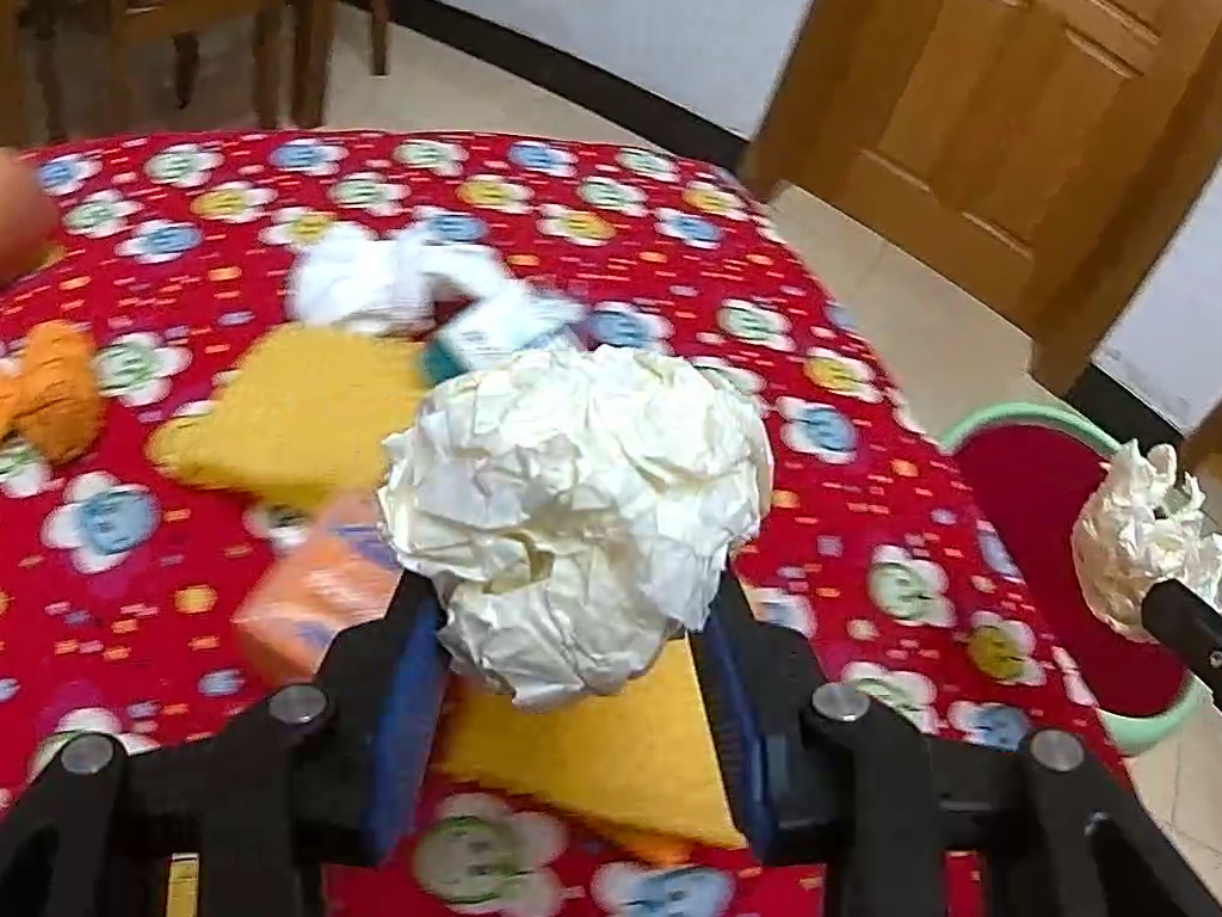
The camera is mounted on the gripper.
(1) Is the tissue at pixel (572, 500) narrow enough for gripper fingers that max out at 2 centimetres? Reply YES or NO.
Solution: NO.
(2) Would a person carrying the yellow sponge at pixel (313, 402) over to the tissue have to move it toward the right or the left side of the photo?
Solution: Right.
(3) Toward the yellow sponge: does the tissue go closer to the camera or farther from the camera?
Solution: Farther.
